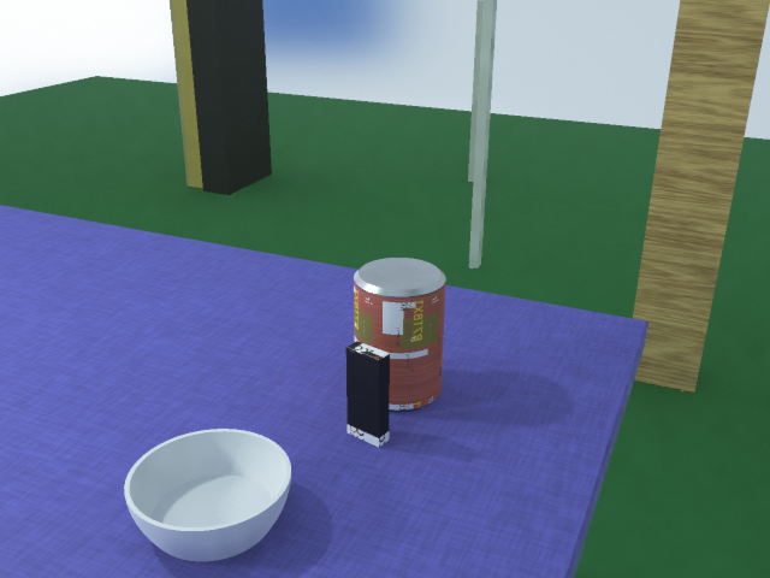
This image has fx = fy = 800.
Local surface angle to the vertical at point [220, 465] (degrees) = 27
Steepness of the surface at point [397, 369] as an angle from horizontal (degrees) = 90
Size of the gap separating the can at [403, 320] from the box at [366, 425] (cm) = 2.6
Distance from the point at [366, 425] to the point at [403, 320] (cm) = 8.5
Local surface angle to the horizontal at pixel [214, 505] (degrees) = 0
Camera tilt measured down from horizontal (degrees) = 24
